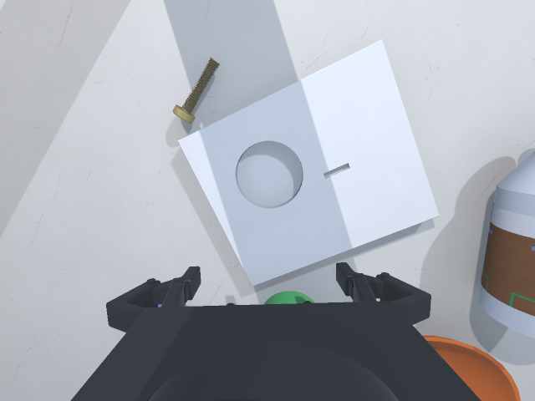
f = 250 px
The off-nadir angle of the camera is 14 degrees.
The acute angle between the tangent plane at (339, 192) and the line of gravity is 90 degrees.
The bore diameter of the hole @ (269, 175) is 4.9 centimetres.
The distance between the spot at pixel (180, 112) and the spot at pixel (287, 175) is 8.7 centimetres.
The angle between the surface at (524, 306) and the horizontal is 54 degrees.
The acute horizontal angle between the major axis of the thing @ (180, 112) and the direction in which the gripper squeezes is 53 degrees.
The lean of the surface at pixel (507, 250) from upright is 9 degrees.
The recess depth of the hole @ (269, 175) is 0.7 centimetres.
